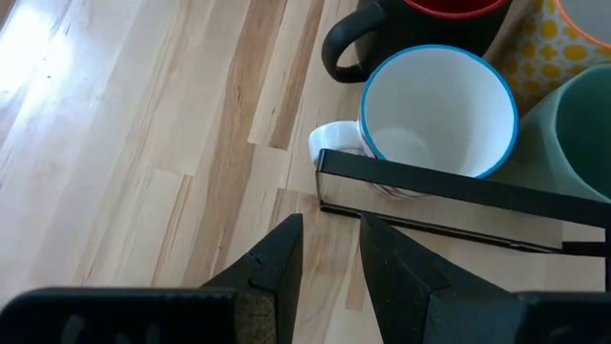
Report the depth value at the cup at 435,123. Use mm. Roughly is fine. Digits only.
232
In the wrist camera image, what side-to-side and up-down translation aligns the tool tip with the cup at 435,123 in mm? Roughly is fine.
86 to the right and 12 up
